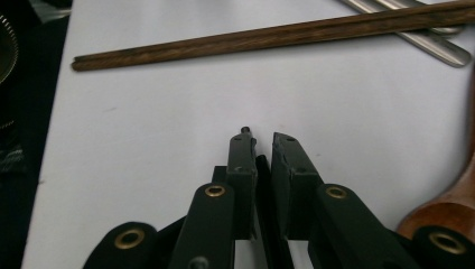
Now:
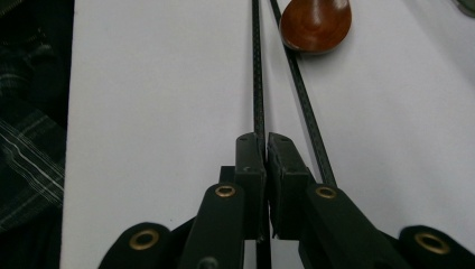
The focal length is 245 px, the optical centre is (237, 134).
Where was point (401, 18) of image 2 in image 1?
out of view
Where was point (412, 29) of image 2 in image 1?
out of view
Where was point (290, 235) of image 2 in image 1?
on the gripper
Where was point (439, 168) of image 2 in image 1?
out of view
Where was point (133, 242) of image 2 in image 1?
on the gripper
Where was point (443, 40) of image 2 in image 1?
out of view
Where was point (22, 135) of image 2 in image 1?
out of view
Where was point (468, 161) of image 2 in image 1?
out of view
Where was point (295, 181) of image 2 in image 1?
on the gripper
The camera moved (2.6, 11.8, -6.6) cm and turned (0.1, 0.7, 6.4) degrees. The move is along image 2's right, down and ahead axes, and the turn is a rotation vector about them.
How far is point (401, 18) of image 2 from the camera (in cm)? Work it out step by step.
Same point in image 1: out of view, so can't triangulate
Depth by eye: about 16.2 cm
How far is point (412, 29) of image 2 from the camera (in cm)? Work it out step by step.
Same point in image 1: out of view, so can't triangulate
Depth by eye: about 15.8 cm
